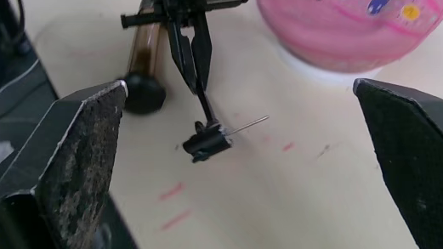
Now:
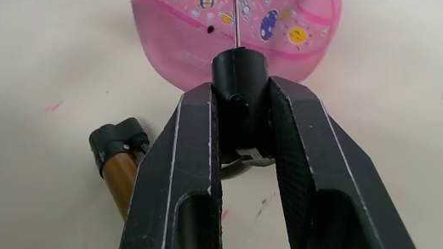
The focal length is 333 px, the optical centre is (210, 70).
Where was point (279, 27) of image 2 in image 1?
[393, 3]
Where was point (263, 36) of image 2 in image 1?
[369, 12]
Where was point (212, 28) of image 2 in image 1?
out of view
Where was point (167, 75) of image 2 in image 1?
[270, 22]
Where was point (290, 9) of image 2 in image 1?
out of view
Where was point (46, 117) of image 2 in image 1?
hidden
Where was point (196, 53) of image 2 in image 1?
[302, 12]
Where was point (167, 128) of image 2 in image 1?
on the gripper
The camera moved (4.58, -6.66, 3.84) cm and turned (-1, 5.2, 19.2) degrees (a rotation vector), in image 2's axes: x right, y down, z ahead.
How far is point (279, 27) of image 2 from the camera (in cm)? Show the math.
Same point in image 1: (393, 3)
Lens distortion: small
Without the rotation = (393, 3) rotated by (1, -5.2, -19.2) degrees = (325, -50)
Disparity in y = -50 - 27 = -77 px
Pixels from centre = -50 - 70 = -120 px
Depth = (focal length × move down - pixels from centre × move ahead) / disparity = (333 × (-6.66) - (-120) × 3.84) / (-77) = (-2217.78 - (-460.8)) / (-77) = -1756.98 / (-77) = 22.8 cm
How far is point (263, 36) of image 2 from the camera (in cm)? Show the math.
Same point in image 1: (369, 12)
Lens distortion: small
Without the rotation = (369, 12) rotated by (1, -5.2, -19.2) degrees = (307, -35)
Disparity in y = -35 - 36 = -71 px
Pixels from centre = -35 - 70 = -105 px
Depth = (focal length × move down - pixels from centre × move ahead) / disparity = (333 × (-6.66) - (-105) × 3.84) / (-71) = (-2217.78 - (-403.2)) / (-71) = -1814.58 / (-71) = 25.6 cm
